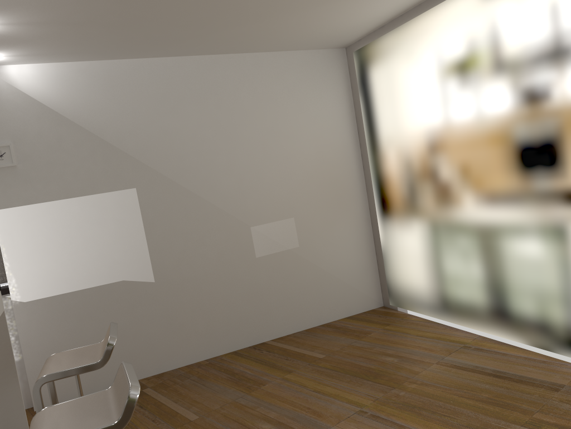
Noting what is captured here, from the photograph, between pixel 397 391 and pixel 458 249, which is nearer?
pixel 397 391

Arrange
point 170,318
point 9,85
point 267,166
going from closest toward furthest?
point 9,85 < point 170,318 < point 267,166

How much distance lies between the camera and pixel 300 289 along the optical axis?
493 cm

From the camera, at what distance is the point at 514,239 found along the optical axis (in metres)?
3.56

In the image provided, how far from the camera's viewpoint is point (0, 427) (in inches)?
135

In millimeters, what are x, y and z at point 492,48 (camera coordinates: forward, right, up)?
(3443, 1443, 1155)

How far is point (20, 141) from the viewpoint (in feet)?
12.9

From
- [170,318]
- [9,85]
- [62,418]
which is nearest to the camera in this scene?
[62,418]

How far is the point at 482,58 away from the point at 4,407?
4.16m

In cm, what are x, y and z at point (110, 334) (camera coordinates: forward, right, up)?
(267, -94, -65)

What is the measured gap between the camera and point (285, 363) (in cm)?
415

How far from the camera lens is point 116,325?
9.51 ft

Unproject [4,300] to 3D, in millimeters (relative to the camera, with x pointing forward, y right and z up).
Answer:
(4000, -2271, -692)

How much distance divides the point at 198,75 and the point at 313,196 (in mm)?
1605

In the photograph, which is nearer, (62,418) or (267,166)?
(62,418)

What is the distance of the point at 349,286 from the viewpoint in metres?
5.16

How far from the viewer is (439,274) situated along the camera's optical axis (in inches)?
172

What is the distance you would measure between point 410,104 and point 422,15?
0.72 meters

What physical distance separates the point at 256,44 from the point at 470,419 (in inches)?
135

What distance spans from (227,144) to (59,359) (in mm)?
2480

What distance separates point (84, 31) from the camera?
342 centimetres

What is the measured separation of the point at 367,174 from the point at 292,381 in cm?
234
